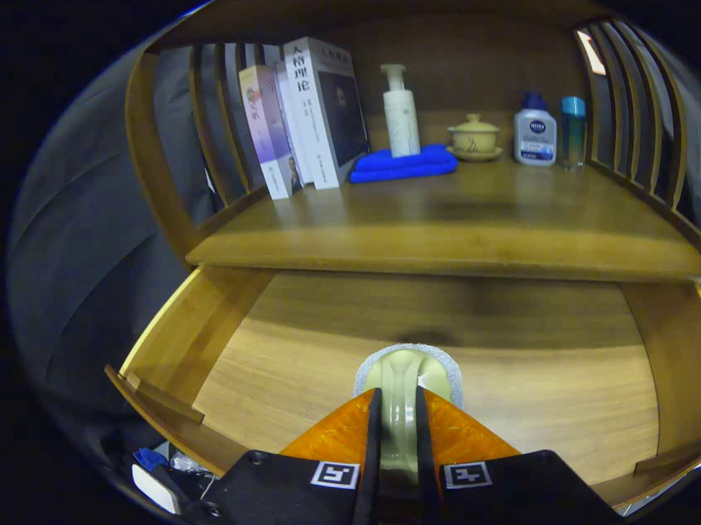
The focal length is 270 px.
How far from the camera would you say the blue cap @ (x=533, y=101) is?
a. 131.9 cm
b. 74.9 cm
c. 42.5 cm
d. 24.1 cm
d
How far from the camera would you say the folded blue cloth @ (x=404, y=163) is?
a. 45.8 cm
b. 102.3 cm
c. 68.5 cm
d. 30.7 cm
d
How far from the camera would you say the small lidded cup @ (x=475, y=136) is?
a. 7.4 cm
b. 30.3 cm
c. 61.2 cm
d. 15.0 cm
b
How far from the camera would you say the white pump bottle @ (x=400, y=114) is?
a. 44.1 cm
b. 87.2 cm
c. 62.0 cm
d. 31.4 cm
d
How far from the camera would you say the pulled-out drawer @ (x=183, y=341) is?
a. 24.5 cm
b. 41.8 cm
a
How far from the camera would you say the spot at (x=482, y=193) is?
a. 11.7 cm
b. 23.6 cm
b
